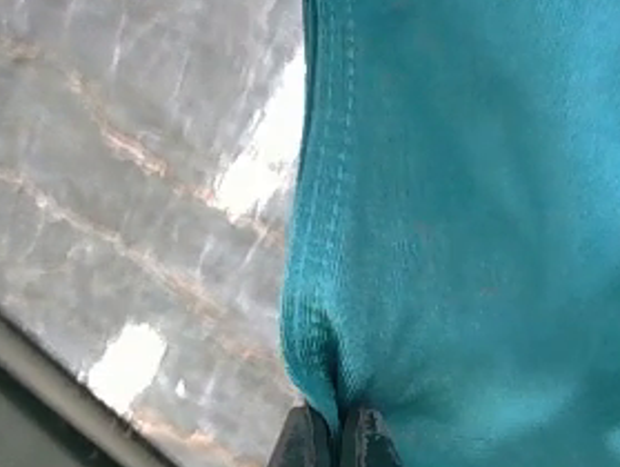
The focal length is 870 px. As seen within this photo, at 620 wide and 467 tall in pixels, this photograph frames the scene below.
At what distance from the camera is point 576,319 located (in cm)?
16.9

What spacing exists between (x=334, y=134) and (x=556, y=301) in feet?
0.19

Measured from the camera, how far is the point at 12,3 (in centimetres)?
21.2

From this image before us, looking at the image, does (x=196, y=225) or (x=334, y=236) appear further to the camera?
(x=196, y=225)

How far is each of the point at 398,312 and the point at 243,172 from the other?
63 millimetres

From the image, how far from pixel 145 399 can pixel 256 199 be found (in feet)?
0.22

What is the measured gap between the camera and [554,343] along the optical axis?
0.557ft

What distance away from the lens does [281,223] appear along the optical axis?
20.2 centimetres

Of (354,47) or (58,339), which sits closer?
(354,47)

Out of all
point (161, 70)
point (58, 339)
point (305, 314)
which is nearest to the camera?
point (305, 314)

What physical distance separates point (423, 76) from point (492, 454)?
0.08 meters

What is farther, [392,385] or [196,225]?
[196,225]

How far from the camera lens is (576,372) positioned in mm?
170

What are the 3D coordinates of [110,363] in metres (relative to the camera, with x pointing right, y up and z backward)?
(-0.053, -0.035, -0.231)

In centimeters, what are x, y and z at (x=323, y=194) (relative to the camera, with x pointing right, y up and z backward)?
(0.2, 0.6, -14.3)

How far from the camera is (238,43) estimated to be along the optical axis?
19.4cm

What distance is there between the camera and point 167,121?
20.5cm

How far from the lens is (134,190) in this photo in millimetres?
214

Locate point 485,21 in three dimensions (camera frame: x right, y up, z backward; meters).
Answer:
(0.033, 0.039, -0.164)

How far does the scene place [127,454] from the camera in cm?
23.9

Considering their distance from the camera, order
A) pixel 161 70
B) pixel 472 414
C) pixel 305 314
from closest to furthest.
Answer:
pixel 305 314, pixel 472 414, pixel 161 70

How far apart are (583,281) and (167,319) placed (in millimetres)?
105

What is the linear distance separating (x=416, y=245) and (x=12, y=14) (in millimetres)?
118
